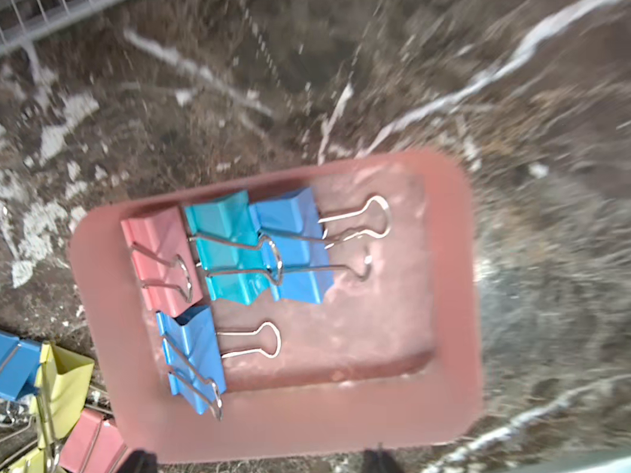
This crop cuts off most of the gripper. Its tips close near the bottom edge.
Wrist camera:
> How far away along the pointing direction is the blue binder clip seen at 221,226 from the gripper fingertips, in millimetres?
Still 114mm.
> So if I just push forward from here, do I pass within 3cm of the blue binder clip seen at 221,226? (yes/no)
Yes
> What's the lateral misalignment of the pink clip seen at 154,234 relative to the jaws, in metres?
For the pink clip seen at 154,234: 0.052m to the left.
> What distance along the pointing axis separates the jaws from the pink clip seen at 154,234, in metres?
Something like 0.119m.
